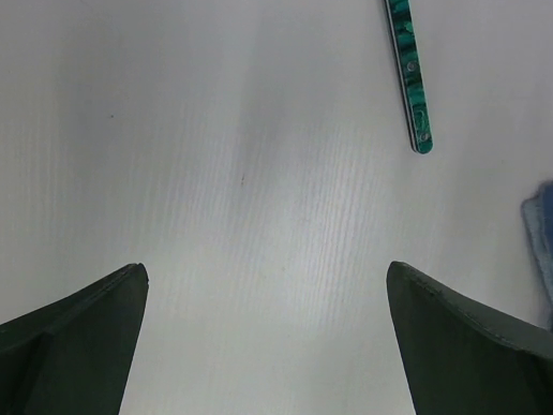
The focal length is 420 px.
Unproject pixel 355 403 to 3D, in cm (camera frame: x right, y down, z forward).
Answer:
(6.1, 15.1, 31.9)

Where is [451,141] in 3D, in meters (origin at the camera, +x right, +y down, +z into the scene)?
(0.118, -0.045, 0.287)

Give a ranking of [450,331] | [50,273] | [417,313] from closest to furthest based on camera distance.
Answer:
1. [450,331]
2. [417,313]
3. [50,273]

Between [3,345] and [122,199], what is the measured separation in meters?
0.182

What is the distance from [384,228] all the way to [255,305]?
0.336 ft

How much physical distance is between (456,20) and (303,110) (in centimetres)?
11.3

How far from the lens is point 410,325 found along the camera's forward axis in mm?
125

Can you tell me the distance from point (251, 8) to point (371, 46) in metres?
0.077

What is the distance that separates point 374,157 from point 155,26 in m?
0.154

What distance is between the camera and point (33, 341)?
0.079m

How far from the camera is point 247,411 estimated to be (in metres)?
0.300

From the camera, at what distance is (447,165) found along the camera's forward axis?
0.291 meters

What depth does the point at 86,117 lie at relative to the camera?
0.236m

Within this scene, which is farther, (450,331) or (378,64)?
(378,64)

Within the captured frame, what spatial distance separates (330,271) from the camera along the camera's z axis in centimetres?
28.8

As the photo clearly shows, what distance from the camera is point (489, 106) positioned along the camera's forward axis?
0.942 feet

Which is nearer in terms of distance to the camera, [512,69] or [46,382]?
[46,382]

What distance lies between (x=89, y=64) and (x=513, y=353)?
0.785ft

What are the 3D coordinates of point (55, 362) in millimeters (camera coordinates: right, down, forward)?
(-46, 32, 84)

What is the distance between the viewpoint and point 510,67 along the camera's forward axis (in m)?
0.283

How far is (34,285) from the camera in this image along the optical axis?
0.822 ft

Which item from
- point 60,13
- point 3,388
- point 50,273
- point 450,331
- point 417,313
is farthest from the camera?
point 50,273
